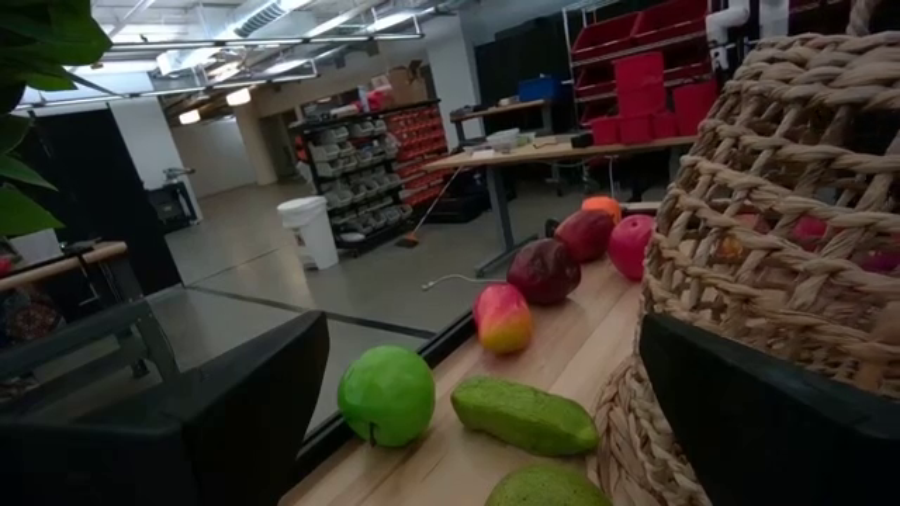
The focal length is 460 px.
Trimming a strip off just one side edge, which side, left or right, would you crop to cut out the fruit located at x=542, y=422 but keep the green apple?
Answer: right
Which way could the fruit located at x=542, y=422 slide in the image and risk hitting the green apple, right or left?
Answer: left
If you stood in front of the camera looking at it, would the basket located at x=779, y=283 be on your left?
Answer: yes
